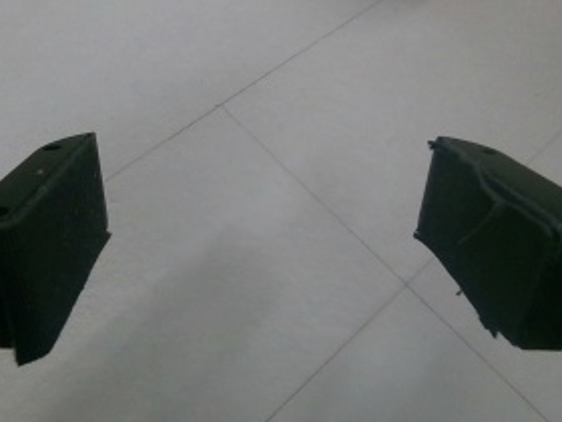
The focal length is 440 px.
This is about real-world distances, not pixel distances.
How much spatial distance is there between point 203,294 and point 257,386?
31 millimetres

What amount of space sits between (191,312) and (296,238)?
0.041 meters

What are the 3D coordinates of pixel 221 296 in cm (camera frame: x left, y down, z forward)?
(1.8, 2.6, 13.3)

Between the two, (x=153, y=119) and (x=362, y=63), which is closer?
(x=153, y=119)

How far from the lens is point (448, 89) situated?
0.179 m

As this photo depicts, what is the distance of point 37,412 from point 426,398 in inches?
4.23

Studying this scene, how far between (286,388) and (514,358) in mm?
68

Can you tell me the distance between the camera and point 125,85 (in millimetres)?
165

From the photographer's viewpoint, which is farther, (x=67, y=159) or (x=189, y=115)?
(x=189, y=115)

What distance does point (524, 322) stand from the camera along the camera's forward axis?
80 millimetres

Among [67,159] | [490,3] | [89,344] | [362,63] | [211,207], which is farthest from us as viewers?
[490,3]

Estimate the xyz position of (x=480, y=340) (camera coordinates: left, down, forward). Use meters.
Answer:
(-0.058, 0.038, 0.136)

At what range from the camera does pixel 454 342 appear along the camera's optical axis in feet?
0.442

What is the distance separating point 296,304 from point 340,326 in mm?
14

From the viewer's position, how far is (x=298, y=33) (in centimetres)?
18.5

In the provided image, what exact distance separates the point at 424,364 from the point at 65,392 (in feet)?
0.335

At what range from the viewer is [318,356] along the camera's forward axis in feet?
0.421

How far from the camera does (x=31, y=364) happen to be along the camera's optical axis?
11.8 cm

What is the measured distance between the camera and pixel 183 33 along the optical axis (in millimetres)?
180

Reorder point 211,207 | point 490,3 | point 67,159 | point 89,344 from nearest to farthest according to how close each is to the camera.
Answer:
point 67,159
point 89,344
point 211,207
point 490,3

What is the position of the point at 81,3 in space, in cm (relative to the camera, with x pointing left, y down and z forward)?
(8.8, -9.2, 18.2)

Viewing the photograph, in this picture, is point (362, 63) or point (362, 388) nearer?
point (362, 388)

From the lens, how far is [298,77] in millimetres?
175
